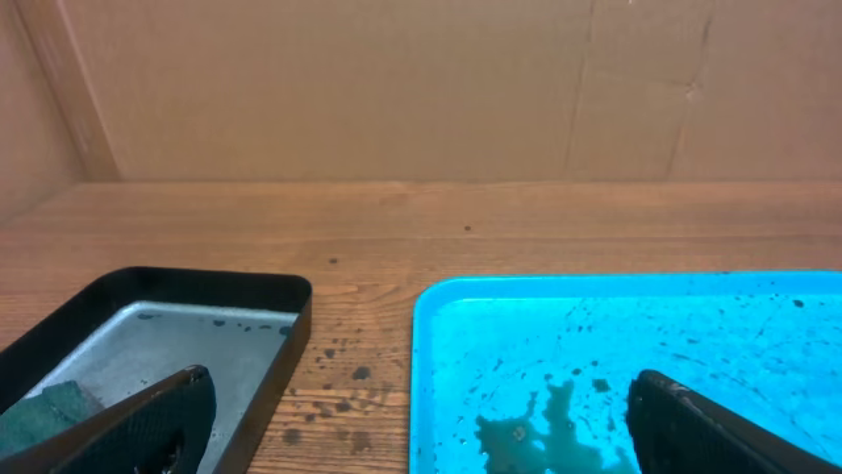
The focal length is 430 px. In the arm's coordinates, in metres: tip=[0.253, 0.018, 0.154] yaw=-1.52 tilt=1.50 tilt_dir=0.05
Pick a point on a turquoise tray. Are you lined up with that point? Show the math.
Turquoise tray: at (737, 328)
Where the gripper would land if lowered straight down: below the picture
Gap right in the picture ≈ 0.251 m
Gap up in the picture ≈ 0.192 m
Picture right, in the arm's axes = (cos(yaw), sin(yaw)) = (cos(-1.52), sin(-1.52)) = (0.051, -0.999)
Picture up, in the arm's axes = (-sin(yaw), cos(yaw)) = (0.999, 0.051)
Move = gap right × picture right + gap up × picture up = 0.251 × (0.051, -0.999) + 0.192 × (0.999, 0.051) = (0.205, -0.241) m
Target = tip + move = (0.253, 0.018) + (0.205, -0.241) = (0.458, -0.223) m
Length of the move = √(0.205² + (-0.241)²) = 0.316 m
Lined up (within 0.02 m)? 0.316 ≥ 0.02, so no
